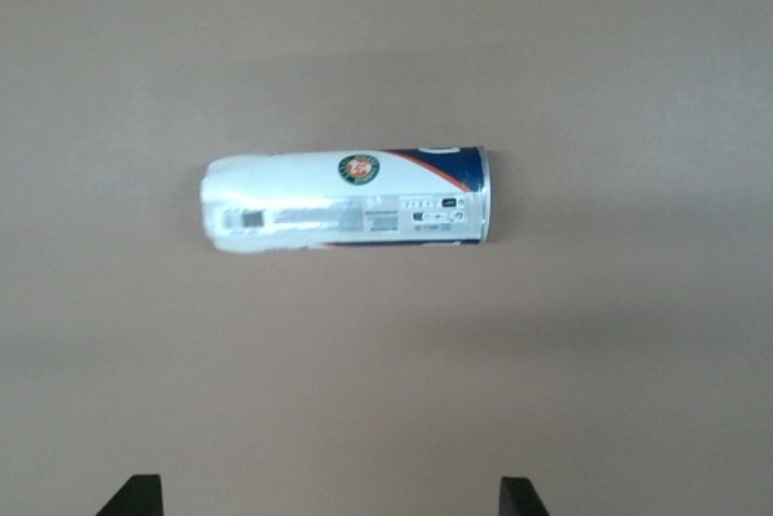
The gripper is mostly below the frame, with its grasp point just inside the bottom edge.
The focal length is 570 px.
Prompt: I want to touch the can. How should I move, in my own frame?
Response: Right by 1 cm; up by 11 cm; forward by 25 cm

